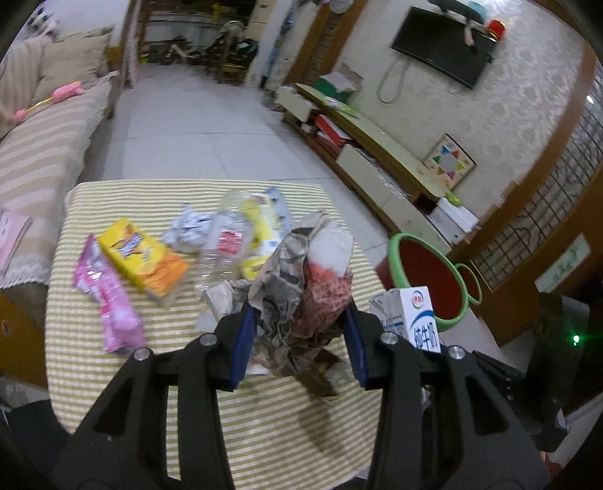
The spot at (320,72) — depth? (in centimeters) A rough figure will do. 186 cm.
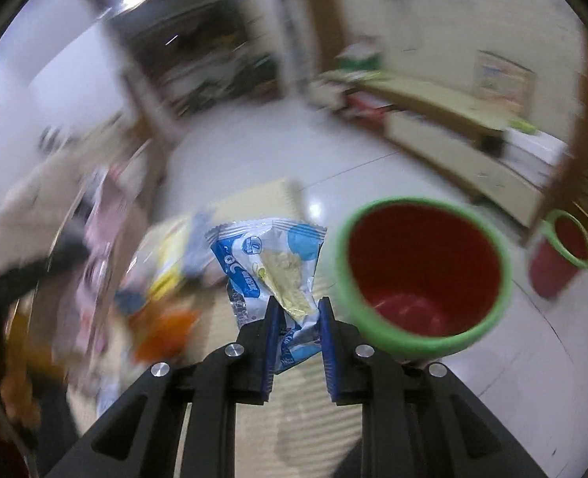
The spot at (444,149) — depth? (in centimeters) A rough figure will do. 94 cm.
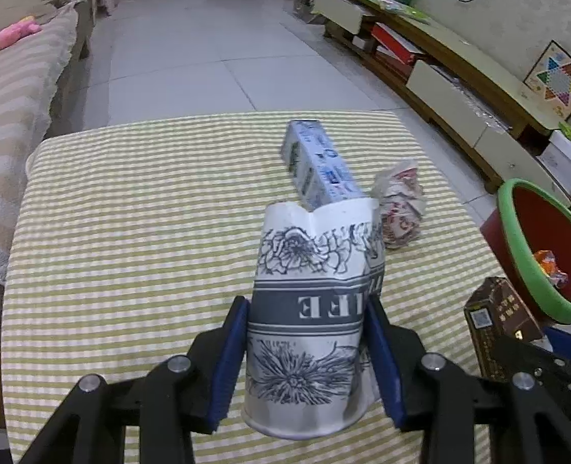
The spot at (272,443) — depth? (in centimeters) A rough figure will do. 19 cm.
